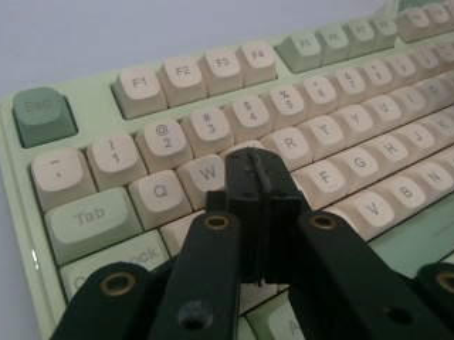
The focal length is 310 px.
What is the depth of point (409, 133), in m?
0.141
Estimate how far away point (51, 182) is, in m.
0.099
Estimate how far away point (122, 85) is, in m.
0.120
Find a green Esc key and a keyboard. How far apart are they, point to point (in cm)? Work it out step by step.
Green Esc key: at (41, 111), depth ≈ 10.9 cm
Keyboard: at (361, 95), depth ≈ 14.8 cm
Offset in the image plane ≈ 13.2 cm
Depth offset = 14.8 − 10.9 = 3.9 cm
Straight-line distance = √(offset in the image plane² + depth offset²) = √(13.2² + 3.9²) = 13.8 cm
